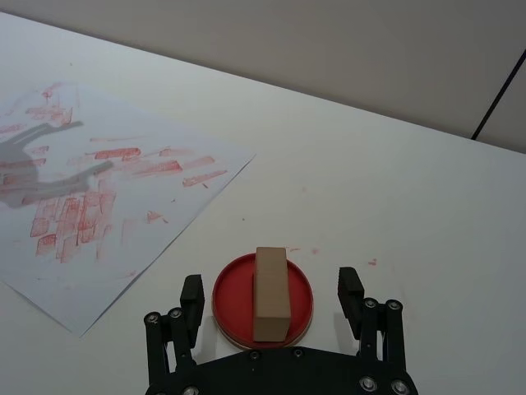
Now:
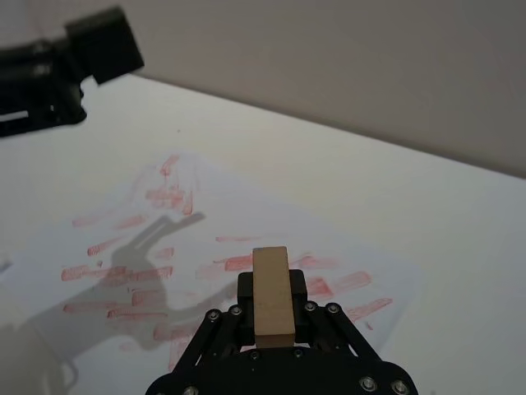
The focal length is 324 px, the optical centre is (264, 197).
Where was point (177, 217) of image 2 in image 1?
[56, 124]
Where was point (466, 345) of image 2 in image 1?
[274, 193]
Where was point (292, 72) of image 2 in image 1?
[171, 17]
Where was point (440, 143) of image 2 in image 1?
[289, 76]
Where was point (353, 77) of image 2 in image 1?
[219, 20]
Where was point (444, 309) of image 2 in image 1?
[265, 175]
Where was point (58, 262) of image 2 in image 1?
out of view
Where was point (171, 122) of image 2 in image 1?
[58, 59]
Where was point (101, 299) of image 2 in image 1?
out of view
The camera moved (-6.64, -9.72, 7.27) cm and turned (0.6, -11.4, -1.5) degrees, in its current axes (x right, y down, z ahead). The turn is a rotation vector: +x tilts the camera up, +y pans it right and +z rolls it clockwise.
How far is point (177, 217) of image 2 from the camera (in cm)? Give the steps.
Match in image 1: (56, 124)
Lens distortion: small
With the camera's turn undone = (56, 124) rotated by (-0.6, 11.4, 1.5) degrees = (140, 130)
Shift in y = 130 − 217 = -87 px
Pixels from centre = 130 − 197 = -67 px
Depth = (focal length × move down − pixels from centre × move ahead) / shift = (324 × (-9.72) − (-67) × 7.27) / (-87) = (-3149.28 − (-487.09)) / (-87) = -2662.19 / (-87) = 30.6 cm
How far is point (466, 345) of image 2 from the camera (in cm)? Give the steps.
Match in image 1: (274, 193)
Lens distortion: small
With the camera's turn undone = (274, 193) rotated by (-0.6, 11.4, 1.5) degrees = (340, 197)
Shift in y = 197 − 345 = -148 px
Pixels from centre = 197 − 197 = 0 px
Depth = (focal length × move down − pixels from centre × move ahead) / shift = (324 × (-9.72) − 0 × 7.27) / (-148) = (-3149.28 − 0) / (-148) = -3149.28 / (-148) = 21.3 cm
